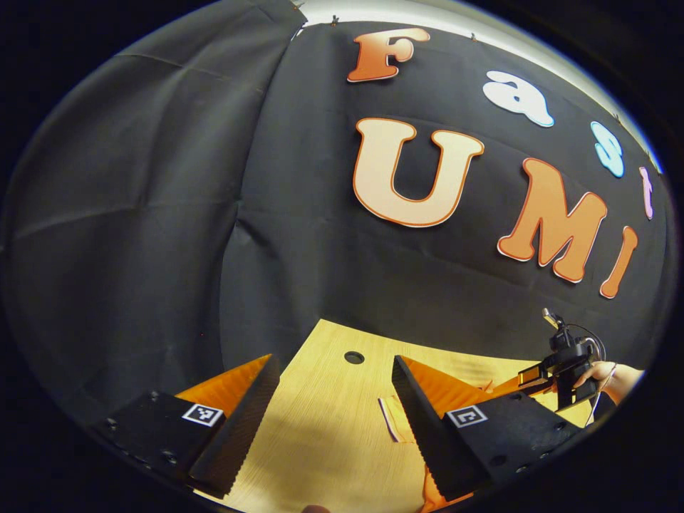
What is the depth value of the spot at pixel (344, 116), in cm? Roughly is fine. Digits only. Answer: 56
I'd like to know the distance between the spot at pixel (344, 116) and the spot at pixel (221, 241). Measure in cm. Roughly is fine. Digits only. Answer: 54
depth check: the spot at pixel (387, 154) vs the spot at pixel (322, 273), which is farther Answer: spot at pixel (322, 273)
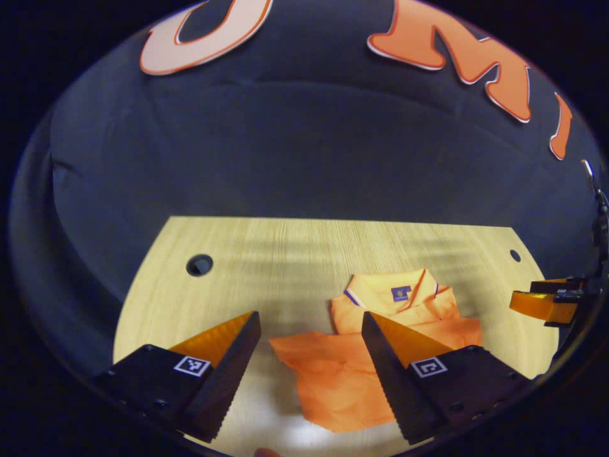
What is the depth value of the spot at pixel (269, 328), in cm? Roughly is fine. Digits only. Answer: 23
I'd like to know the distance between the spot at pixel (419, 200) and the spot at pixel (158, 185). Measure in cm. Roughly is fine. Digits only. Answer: 59
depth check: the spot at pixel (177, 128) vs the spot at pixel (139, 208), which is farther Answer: spot at pixel (139, 208)
